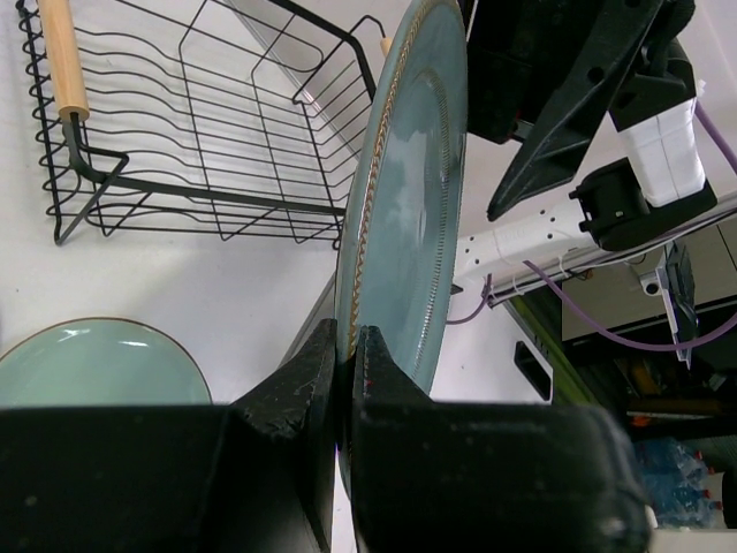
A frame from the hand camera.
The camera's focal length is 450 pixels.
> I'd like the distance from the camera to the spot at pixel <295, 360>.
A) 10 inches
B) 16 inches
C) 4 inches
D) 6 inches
C) 4 inches
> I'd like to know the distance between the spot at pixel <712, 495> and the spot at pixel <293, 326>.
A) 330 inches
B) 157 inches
B) 157 inches
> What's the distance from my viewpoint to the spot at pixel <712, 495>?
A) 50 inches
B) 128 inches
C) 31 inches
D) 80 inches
B) 128 inches
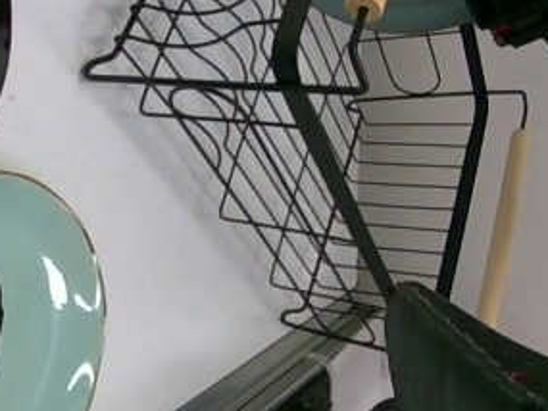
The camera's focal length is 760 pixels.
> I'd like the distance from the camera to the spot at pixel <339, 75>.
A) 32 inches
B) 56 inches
A) 32 inches
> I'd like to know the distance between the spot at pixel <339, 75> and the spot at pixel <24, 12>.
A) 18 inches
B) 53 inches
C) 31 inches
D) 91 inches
A) 18 inches
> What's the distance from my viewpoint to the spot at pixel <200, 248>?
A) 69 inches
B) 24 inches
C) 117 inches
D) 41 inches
B) 24 inches
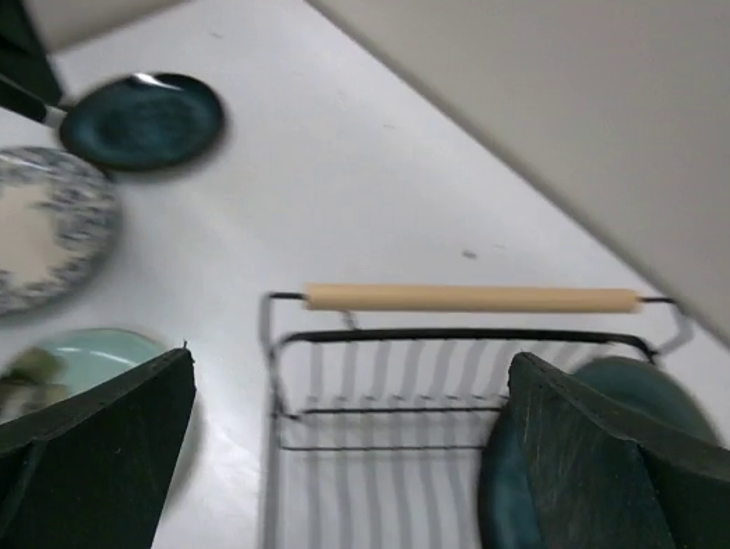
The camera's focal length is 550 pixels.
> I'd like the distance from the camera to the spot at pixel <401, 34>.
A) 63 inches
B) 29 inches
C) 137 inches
B) 29 inches
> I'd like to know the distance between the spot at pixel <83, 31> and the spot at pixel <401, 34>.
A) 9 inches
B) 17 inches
B) 17 inches
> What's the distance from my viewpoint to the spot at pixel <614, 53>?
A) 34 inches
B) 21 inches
B) 21 inches
